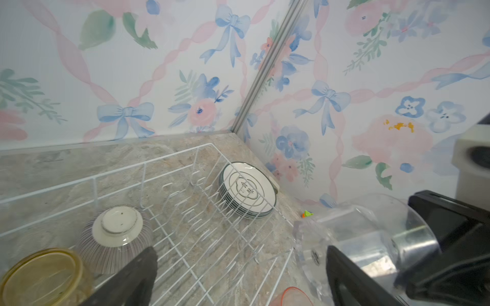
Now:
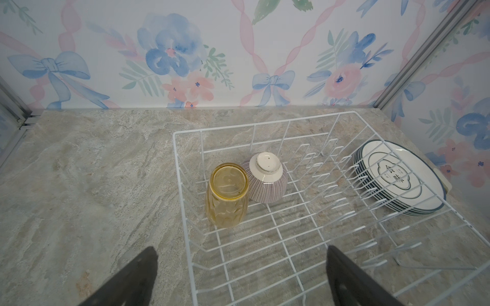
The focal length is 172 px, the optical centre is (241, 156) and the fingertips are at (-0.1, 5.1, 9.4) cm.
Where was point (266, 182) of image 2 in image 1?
[118, 246]
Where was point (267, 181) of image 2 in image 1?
[121, 244]
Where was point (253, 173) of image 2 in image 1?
[98, 241]
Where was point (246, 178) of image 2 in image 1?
[78, 260]
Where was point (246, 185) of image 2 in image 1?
[77, 270]
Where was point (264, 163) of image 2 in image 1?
[114, 223]
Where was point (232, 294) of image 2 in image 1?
out of view
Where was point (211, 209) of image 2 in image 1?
out of view
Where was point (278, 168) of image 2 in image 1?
[135, 222]
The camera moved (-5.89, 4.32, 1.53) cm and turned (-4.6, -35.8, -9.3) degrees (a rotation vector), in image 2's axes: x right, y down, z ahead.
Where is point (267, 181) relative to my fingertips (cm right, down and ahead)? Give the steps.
In image 1: (121, 244)
Lens distortion: small
Corrected for the turn = (121, 244) rotated by (4.6, 35.8, 9.3) degrees = (236, 204)
Parallax in x = 236 - 267 = -31 px
Pixels from centre = 236 - 241 = -5 px
Depth = (focal length · move right - pixels from centre · move ahead) / parallax = (172 · (-5.89) - (-5) · 1.53) / (-31) = (-1013.08 - (-7.65)) / (-31) = -1005.43 / (-31) = 32.4 cm
Right of the camera ≈ 5.0 cm
Down from the camera ≈ 4.3 cm
Offset = (right, down, depth) - fingertips = (5.0, 4.3, 32.4) - (-0.1, 5.1, 9.4) = (5.1, -0.8, 23.0) cm
Would closing now pinch that exact spot? no
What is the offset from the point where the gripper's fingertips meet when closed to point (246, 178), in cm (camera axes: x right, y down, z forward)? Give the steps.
In image 1: (78, 260)
Lens distortion: small
Corrected for the turn = (78, 260) rotated by (4.6, 35.8, 9.3) degrees = (211, 205)
Parallax in x = 211 - 246 = -35 px
Pixels from centre = 211 - 241 = -30 px
Depth = (focal length · move right - pixels from centre · move ahead) / parallax = (172 · (-5.89) - (-30) · 1.53) / (-35) = (-1013.08 - (-45.9)) / (-35) = -967.18 / (-35) = 27.6 cm
Right of the camera ≈ 0.9 cm
Down from the camera ≈ 3.2 cm
Offset = (right, down, depth) - fingertips = (0.9, 3.2, 27.6) - (-0.1, 5.1, 9.4) = (1.0, -1.9, 18.2) cm
Would closing now pinch that exact spot? no
